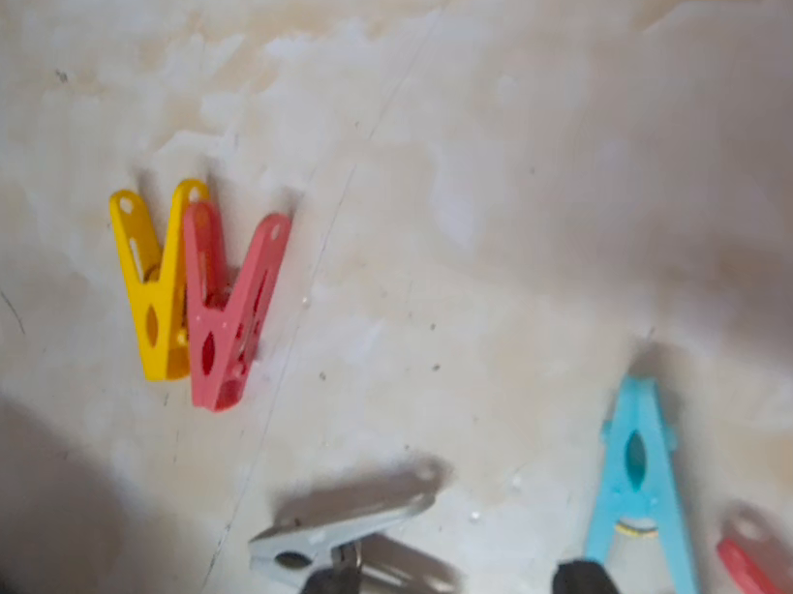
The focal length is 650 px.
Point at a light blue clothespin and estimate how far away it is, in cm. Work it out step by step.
Location: (638, 500)
Endpoints: (590, 529), (683, 514)
Size in pixels = sqrt((683 - 590)**2 + (529 - 514)**2) = 94 px
Physical size ~ 2.1 cm
Depth = focal length * physical size / size in pixels = 650 * 2.1 / 94 = 14.5 cm
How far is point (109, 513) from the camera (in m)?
0.212
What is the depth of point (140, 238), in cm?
20.0
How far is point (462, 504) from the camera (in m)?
0.170
